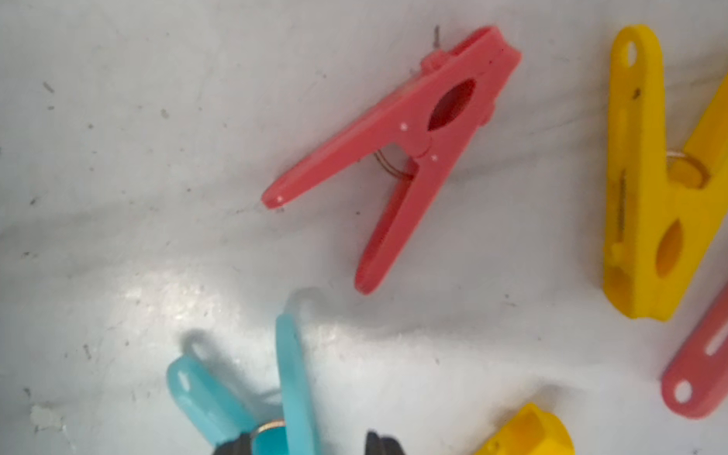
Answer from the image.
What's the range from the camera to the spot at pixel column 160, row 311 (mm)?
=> The depth is 121 millimeters.
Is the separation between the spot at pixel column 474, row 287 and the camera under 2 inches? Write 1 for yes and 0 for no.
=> 0
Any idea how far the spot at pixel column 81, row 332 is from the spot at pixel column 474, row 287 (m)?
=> Approximately 0.093 meters.
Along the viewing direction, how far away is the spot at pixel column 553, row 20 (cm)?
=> Looks like 10.7 centimeters.
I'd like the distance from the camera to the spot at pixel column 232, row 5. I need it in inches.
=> It's about 4.0 inches away.
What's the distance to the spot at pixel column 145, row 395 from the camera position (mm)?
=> It's roughly 128 millimeters from the lens.
